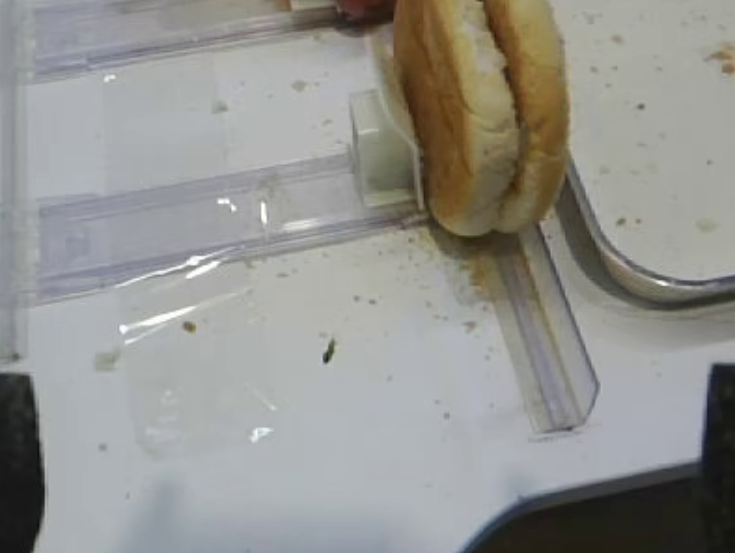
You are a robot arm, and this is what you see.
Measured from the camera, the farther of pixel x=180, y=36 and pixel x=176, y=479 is pixel x=180, y=36.
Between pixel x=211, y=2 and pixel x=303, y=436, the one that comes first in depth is pixel x=303, y=436.
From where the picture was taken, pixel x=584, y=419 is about 28.8 cm away.
